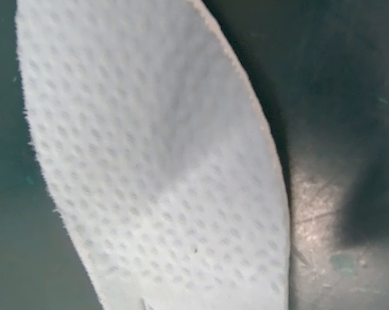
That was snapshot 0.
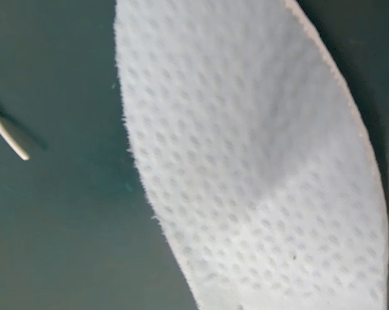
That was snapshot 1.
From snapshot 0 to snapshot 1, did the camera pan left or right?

left

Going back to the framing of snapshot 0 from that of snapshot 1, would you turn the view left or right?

right

